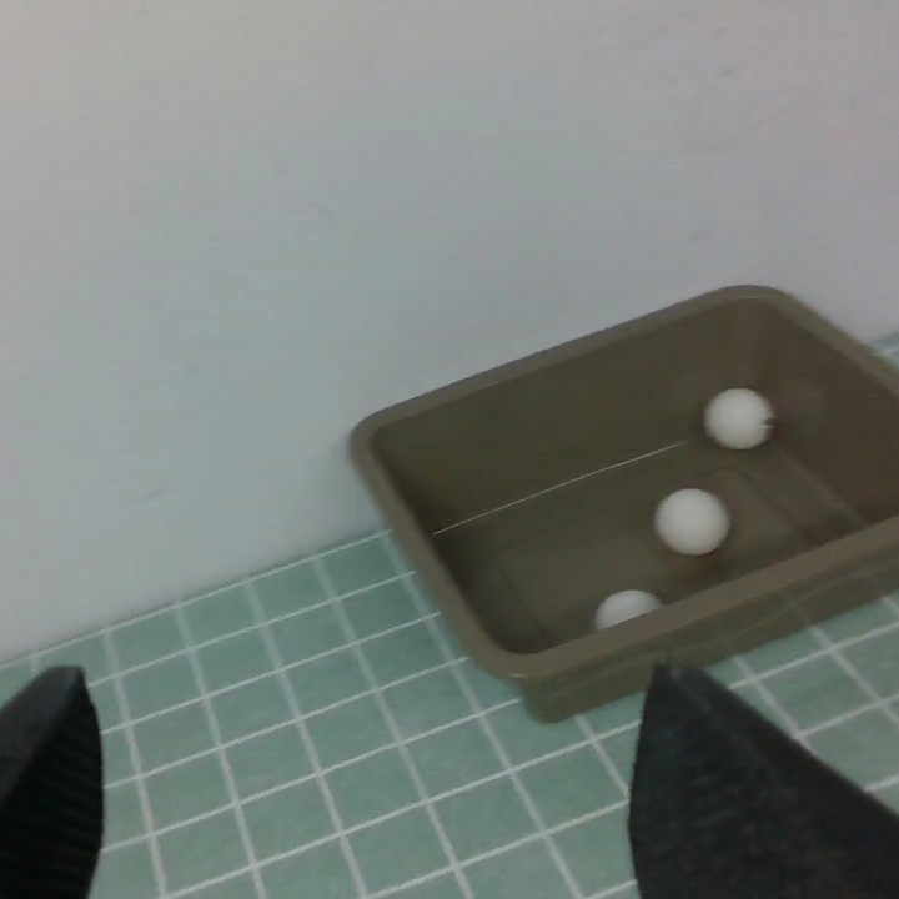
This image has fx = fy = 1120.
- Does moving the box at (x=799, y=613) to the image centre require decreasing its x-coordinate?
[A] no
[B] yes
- [B]
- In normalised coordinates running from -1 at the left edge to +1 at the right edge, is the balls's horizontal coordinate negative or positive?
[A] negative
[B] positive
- [B]
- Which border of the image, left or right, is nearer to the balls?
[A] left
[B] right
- [B]
